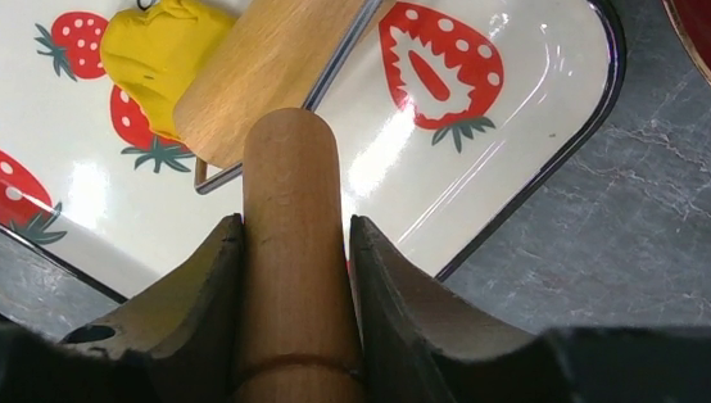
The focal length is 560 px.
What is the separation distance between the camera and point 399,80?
23.4 cm

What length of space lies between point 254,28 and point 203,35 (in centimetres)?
5.2

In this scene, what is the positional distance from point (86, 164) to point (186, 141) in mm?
100

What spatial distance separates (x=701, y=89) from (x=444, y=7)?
105 millimetres

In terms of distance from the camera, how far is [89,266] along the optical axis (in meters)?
0.308

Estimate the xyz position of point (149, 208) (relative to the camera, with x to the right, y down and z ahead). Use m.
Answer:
(-0.110, 0.004, 0.288)

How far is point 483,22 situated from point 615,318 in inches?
6.49

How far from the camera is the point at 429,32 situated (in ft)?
0.728

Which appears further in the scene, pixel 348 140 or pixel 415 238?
pixel 415 238

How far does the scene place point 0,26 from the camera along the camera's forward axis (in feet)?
0.801

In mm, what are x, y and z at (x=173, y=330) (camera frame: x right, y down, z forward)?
(-25, 17, 74)

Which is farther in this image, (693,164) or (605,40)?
(693,164)

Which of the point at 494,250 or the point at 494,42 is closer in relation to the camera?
the point at 494,42

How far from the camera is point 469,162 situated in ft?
0.819

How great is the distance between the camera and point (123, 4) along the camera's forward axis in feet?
0.758

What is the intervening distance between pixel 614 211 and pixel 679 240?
3.2 centimetres

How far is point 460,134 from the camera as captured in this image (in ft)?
0.796

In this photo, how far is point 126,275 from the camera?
312 millimetres

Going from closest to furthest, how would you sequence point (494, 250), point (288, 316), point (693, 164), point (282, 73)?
1. point (288, 316)
2. point (282, 73)
3. point (693, 164)
4. point (494, 250)

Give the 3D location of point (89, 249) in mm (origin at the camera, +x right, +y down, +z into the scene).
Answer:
(-152, 28, 306)

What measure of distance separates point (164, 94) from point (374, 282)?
18.7 cm

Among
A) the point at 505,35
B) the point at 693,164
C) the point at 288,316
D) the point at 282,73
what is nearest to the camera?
the point at 288,316

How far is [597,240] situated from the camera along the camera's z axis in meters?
0.266
